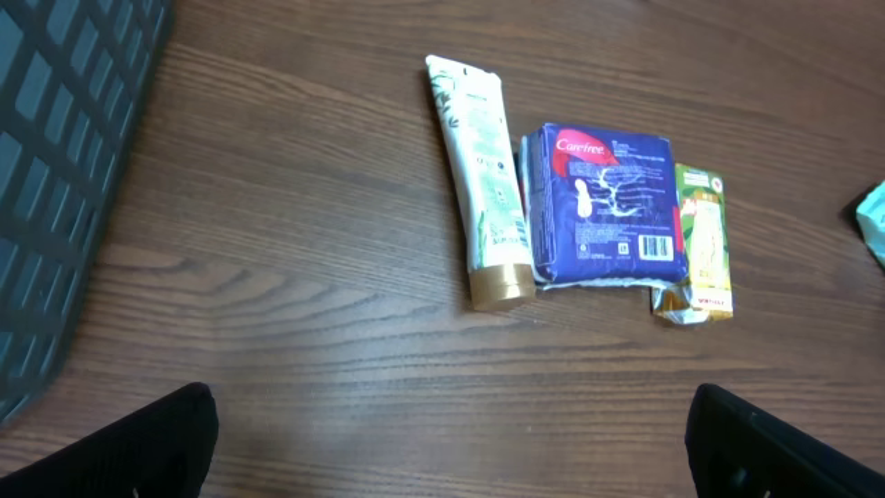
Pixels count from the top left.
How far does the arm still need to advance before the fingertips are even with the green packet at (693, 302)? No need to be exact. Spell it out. Nine inches.
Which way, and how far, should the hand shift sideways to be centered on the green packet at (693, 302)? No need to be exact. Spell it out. Eight inches right.
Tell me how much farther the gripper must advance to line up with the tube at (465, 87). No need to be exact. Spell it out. Twelve inches.
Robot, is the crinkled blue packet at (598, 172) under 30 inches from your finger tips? Yes.
